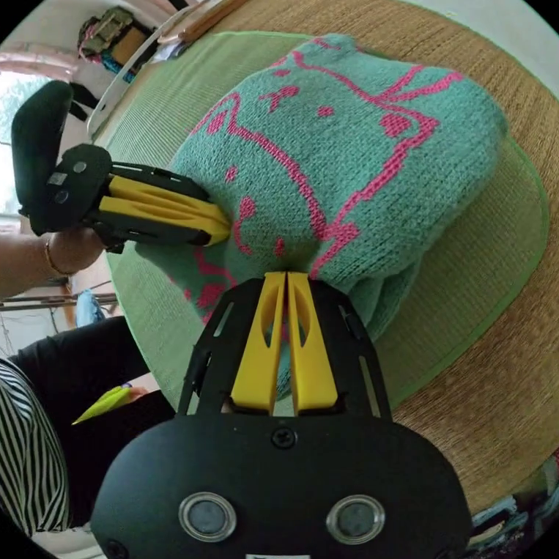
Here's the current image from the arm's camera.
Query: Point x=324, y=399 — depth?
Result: 60 millimeters
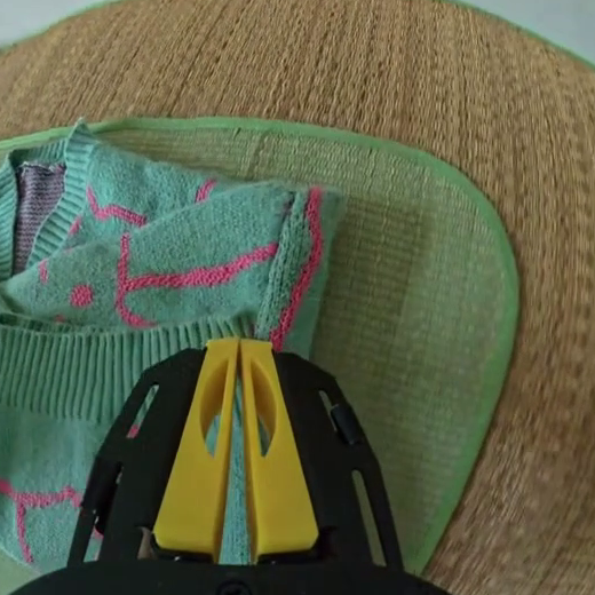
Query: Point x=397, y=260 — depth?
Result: 227 millimeters
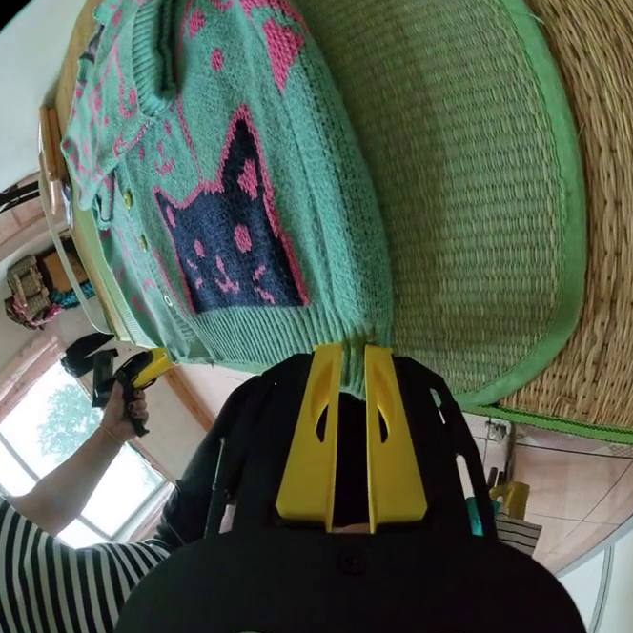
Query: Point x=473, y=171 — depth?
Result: 100 millimeters
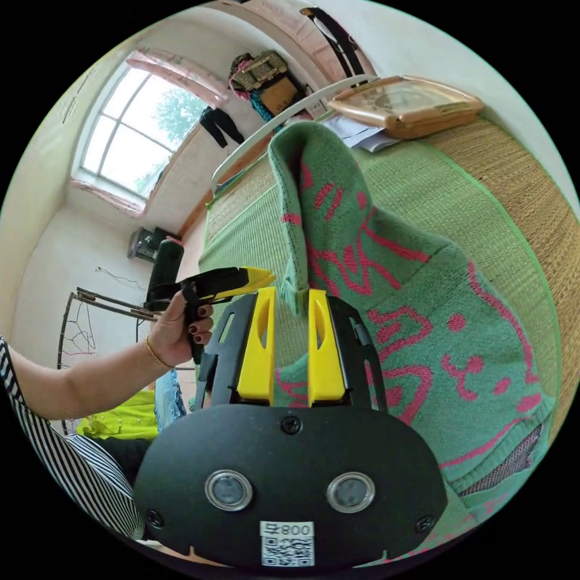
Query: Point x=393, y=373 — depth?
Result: 154 millimeters
